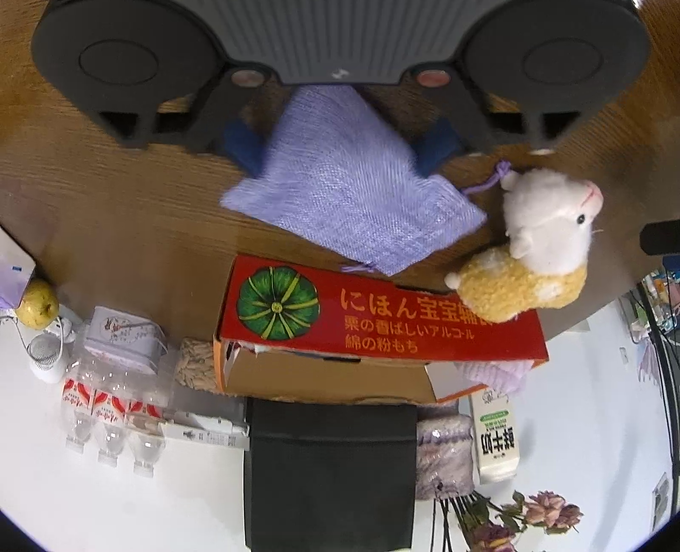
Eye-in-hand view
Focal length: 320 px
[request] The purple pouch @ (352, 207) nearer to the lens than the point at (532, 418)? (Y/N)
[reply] Y
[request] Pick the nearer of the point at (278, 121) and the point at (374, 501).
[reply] Closer: the point at (278, 121)
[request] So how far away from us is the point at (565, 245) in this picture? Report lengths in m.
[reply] Roughly 0.144 meters.
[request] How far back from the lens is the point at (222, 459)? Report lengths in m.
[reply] The point at (222, 459) sits about 0.389 meters away.
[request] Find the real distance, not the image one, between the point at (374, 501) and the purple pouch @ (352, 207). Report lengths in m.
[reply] Roughly 0.420 meters in a straight line.
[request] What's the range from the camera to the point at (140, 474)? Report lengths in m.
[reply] Close to 0.295 meters.
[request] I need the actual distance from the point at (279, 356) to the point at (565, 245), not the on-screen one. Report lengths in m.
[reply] Just about 0.367 meters.
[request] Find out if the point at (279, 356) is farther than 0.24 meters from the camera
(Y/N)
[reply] Y
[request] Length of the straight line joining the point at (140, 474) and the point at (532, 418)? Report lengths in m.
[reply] I get 0.872 meters.
